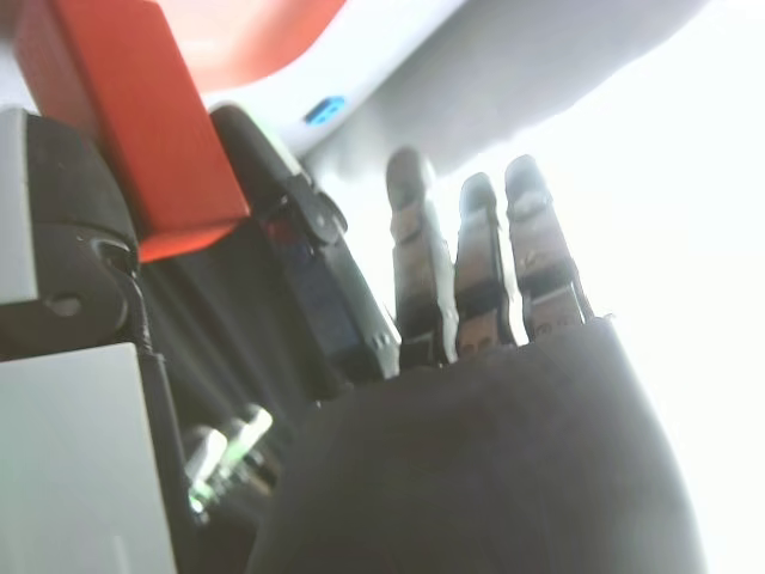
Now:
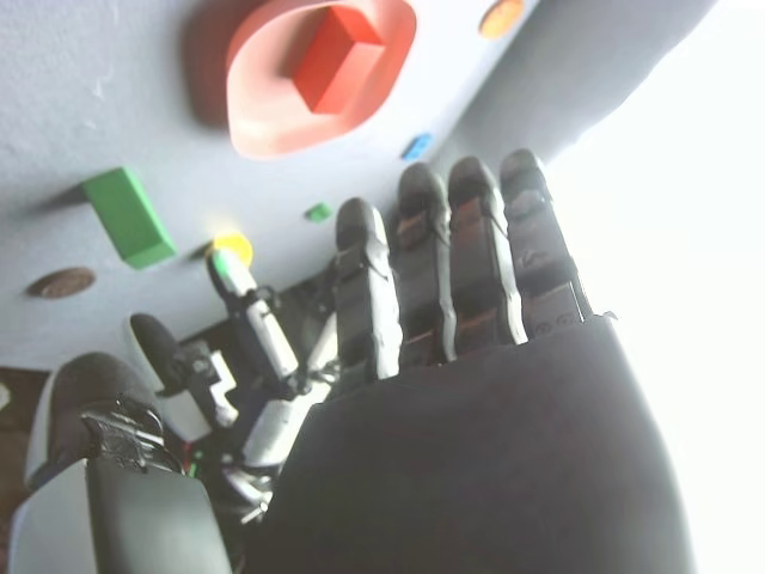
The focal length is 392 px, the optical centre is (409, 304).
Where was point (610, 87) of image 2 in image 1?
[553, 91]
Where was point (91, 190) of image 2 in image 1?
out of view
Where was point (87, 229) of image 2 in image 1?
out of view
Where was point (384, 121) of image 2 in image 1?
[293, 73]
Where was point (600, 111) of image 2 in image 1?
[538, 115]
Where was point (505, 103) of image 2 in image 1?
[434, 81]
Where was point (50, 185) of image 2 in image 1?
out of view
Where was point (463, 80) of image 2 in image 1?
[395, 43]
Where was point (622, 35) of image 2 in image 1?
[579, 36]
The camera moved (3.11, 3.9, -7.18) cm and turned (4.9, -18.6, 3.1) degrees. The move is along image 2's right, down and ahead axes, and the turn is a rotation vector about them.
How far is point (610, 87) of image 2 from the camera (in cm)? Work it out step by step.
In image 1: (553, 91)
Lens distortion: small
Without the rotation = (553, 91) rotated by (-4.9, 18.6, -3.1) degrees = (698, 85)
Disparity in x = 698 − 610 = 88 px
Pixels from centre = 698 − 409 = 289 px
Depth = (focal length × move right − pixels from centre × move ahead) ÷ disparity = (392 × 3.11 − 289 × (-7.18)) ÷ 88 = (1219.12 − (-2075.02)) ÷ 88 = 3294.14 ÷ 88 = 37.4 cm
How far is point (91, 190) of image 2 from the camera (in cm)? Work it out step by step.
In image 1: out of view, so can't triangulate
Depth ≈ 25.5 cm
